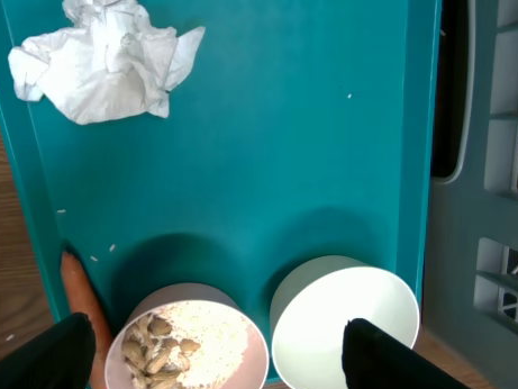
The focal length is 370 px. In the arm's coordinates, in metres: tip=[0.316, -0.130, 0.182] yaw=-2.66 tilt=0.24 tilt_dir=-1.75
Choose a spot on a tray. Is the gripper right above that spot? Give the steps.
Tray: pixel (208, 196)
Going straight down, the gripper lands at: (182, 182)
Gap right in the picture ≈ 0.019 m
Gap up in the picture ≈ -0.011 m
Picture right, in the arm's axes = (cos(yaw), sin(yaw)) = (cos(-2.66), sin(-2.66)) = (-0.886, -0.463)
Picture up, in the arm's axes = (-sin(yaw), cos(yaw)) = (0.463, -0.886)
Move = gap right × picture right + gap up × picture up = 0.019 × (-0.886, -0.463) + (-0.011) × (0.463, -0.886) = (-0.022, 0.001) m
New position = tip + move = (0.316, -0.130) + (-0.022, 0.001) = (0.294, -0.129) m
Distance to move = √((-0.022)² + 0.001²) = 0.022 m
Lined up (within 0.02 m)? 0.022 ≥ 0.02, so no
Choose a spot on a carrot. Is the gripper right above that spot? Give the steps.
Carrot: pixel (78, 287)
Going straight down, the gripper lands at: (182, 182)
Gap right in the picture ≈ -0.080 m
Gap up in the picture ≈ -0.075 m
Picture right, in the arm's axes = (cos(yaw), sin(yaw)) = (cos(-2.66), sin(-2.66)) = (-0.886, -0.463)
Picture up, in the arm's axes = (-sin(yaw), cos(yaw)) = (0.463, -0.886)
Move = gap right × picture right + gap up × picture up = -0.080 × (-0.886, -0.463) + (-0.075) × (0.463, -0.886) = (0.036, 0.103) m
New position = tip + move = (0.316, -0.130) + (0.036, 0.103) = (0.352, -0.027) m
Distance to move = √(0.036² + 0.103²) = 0.109 m
Lined up (within 0.02 m)? 0.109 ≥ 0.02, so no
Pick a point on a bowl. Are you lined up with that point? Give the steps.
Bowl: pixel (335, 290)
Going straight down, the gripper lands at: (182, 182)
Gap right in the picture ≈ 0.120 m
Gap up in the picture ≈ -0.088 m
Picture right, in the arm's axes = (cos(yaw), sin(yaw)) = (cos(-2.66), sin(-2.66)) = (-0.886, -0.463)
Picture up, in the arm's axes = (-sin(yaw), cos(yaw)) = (0.463, -0.886)
Move = gap right × picture right + gap up × picture up = 0.120 × (-0.886, -0.463) + (-0.088) × (0.463, -0.886) = (-0.147, 0.022) m
New position = tip + move = (0.316, -0.130) + (-0.147, 0.022) = (0.169, -0.108) m
Distance to move = √((-0.147)² + 0.022²) = 0.149 m
Lined up (within 0.02 m)? 0.149 ≥ 0.02, so no
